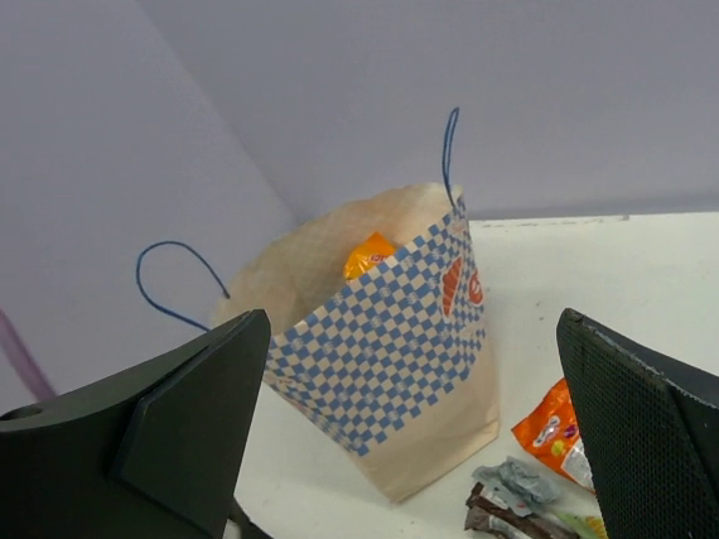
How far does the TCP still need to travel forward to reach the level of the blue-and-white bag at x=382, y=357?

approximately 6.6 in

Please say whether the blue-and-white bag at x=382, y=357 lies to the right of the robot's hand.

no

